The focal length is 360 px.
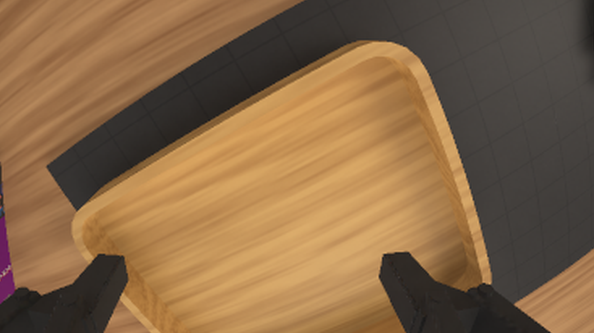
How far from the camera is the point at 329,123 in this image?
0.146m

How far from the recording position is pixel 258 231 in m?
0.162

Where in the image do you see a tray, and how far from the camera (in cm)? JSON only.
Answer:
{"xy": [292, 222], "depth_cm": 16.1}

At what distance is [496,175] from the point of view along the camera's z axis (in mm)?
163

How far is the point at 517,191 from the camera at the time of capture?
16.7cm

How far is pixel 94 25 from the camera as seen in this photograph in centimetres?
12.9

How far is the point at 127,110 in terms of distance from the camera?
0.142 metres

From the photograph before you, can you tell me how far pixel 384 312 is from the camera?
185 millimetres

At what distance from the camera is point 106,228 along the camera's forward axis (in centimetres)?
15.8
